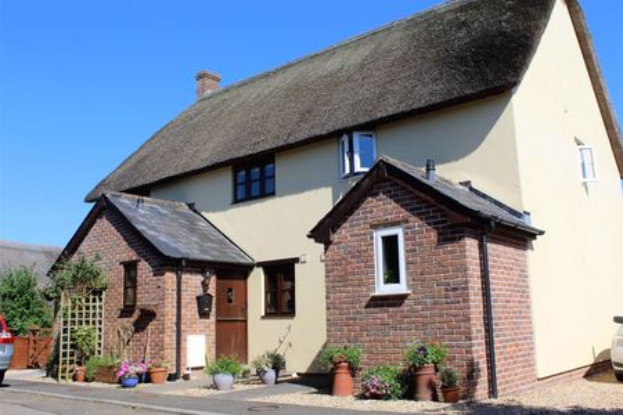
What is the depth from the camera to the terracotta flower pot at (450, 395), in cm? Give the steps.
Edge pixels: (441, 393), (460, 393)
True span across the view ≈ 30.2 cm
Span in pixels = 460 − 441 = 19 px
Focal length ≈ 630 px
Distance from the camera = focal length × true span / span in pixels = 630 × 30.2 / 19 = 1001.4 cm
